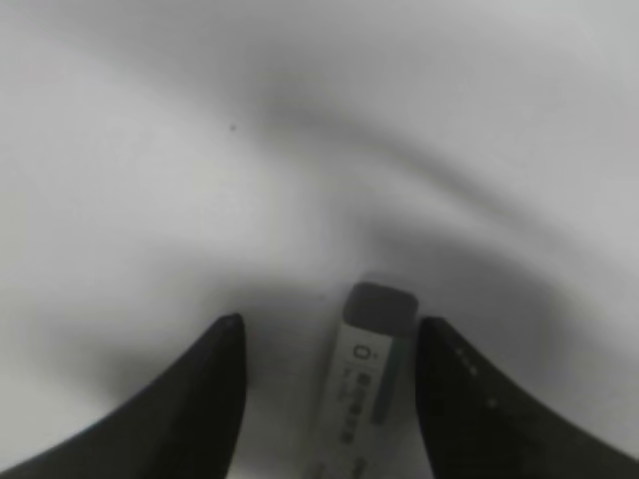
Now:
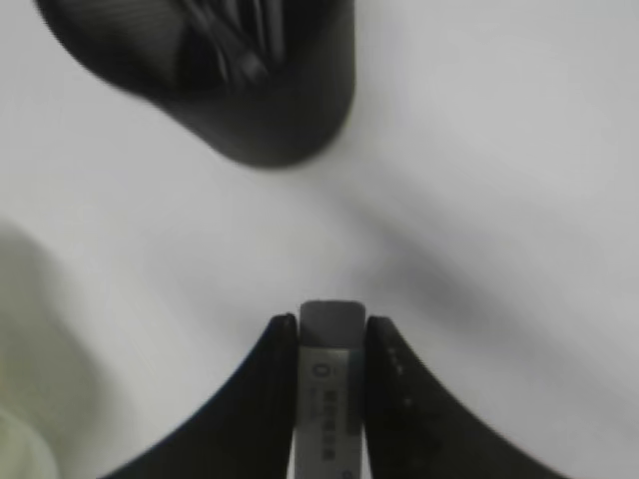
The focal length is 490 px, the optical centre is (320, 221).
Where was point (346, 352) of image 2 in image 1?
moved
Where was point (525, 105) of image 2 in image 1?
out of view
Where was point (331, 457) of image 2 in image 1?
moved
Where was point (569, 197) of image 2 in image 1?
out of view
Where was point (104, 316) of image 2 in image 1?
out of view
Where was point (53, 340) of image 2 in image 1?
out of view
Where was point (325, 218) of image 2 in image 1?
out of view
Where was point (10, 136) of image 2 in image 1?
out of view
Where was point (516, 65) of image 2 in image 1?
out of view
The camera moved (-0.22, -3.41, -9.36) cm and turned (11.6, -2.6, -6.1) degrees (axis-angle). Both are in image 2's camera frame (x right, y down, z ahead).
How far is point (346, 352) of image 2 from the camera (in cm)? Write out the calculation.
Same point in image 1: it moved, so can't triangulate
Depth ≈ 11.0 cm
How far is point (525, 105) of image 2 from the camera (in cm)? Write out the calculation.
Same point in image 1: out of view, so can't triangulate
Depth ≈ 20.9 cm
